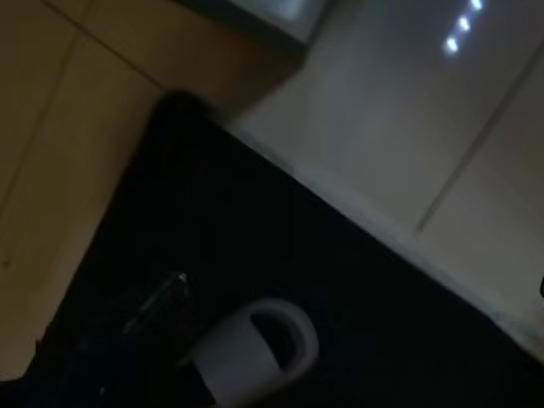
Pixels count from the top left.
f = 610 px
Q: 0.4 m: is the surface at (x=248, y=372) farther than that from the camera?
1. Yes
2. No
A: 1
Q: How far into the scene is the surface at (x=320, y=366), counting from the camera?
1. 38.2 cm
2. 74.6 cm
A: 2
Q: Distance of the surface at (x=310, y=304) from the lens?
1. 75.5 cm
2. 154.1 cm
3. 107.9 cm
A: 1
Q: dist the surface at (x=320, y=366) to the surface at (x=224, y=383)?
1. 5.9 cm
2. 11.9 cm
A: 2
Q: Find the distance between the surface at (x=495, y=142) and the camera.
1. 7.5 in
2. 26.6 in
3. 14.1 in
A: 2
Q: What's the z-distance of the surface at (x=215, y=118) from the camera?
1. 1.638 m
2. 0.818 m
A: 2
